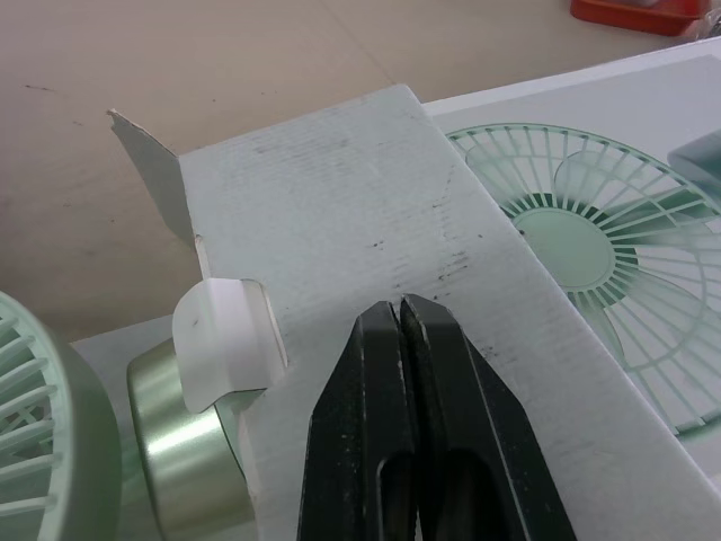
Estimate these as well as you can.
At what distance from the camera does the surface at [249, 330] appear, in mm?
~107 millimeters
How far is the surface at [640, 384] away from the surface at [249, 330], in mm?
~93 millimeters
How far back from the lens is the surface at [629, 321], in mm?
~111 millimeters
How far away does the surface at [466, 411] sit from the point where this was shot, in mm?
~63 millimeters
Give the depth of the surface at [617, 427] relative to the camera. (in mm)
~89 millimeters
Give me the depth of the surface at [27, 480]. (in mm)
~96 millimeters
What distance is the surface at [640, 384] from the camera at, in mm?
~102 millimeters
Please report the distance between the lens and the surface at [256, 265]. (in mm)
~118 millimeters
